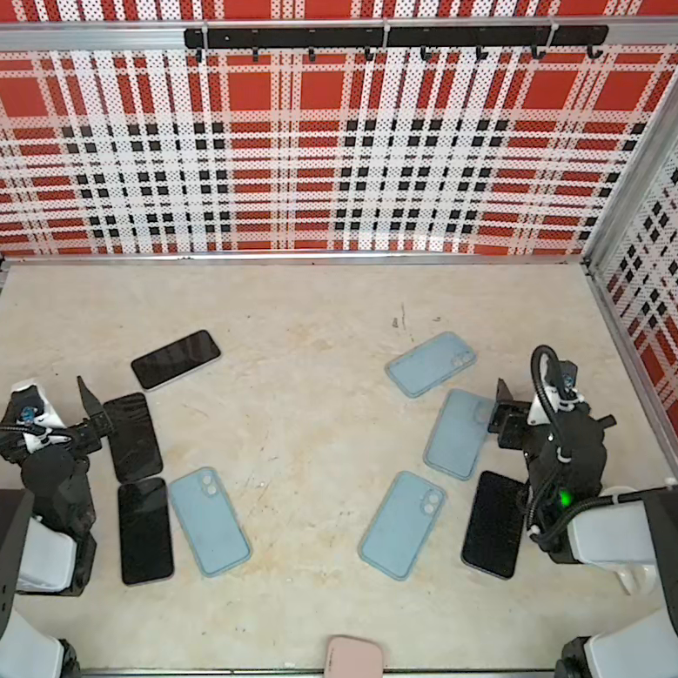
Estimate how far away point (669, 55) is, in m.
0.959
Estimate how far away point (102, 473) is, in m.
0.940
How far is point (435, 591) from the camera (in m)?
0.845
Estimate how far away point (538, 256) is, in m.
1.260
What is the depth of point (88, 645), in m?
0.804
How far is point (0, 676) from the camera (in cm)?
54.9
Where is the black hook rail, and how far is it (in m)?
(241, 36), 0.895 m
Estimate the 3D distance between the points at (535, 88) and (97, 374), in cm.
84.8
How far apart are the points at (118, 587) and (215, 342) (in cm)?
42.4
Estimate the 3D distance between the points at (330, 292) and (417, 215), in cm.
22.9
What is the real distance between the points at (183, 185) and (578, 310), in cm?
75.6
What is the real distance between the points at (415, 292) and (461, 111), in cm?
33.2
